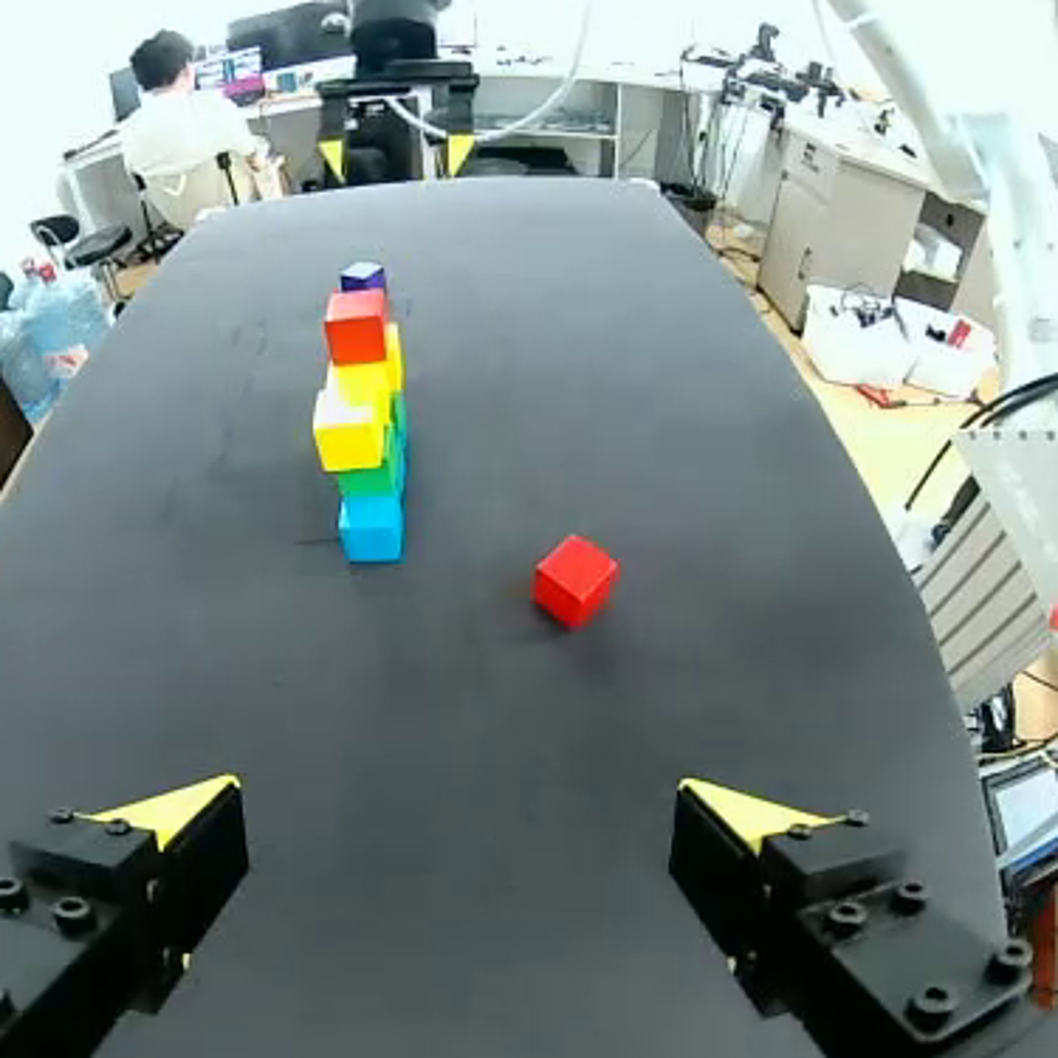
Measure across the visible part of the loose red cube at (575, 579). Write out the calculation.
Physical span ~ 4.6 cm
Edge pixels: (542, 612), (604, 551)
Span in pixels = sqrt((604 - 542)**2 + (612 - 551)**2) = 87 px
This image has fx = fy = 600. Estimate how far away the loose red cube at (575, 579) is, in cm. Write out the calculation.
Depth = focal length * physical span / span in pixels = 600 * 4.6 / 87 = 31.7 cm
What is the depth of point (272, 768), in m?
0.268
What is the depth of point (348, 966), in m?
0.212
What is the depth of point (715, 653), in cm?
29.2
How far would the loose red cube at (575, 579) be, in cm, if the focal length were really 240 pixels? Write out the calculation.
Depth = focal length * physical span / span in pixels = 240 * 4.6 / 87 = 12.7 cm
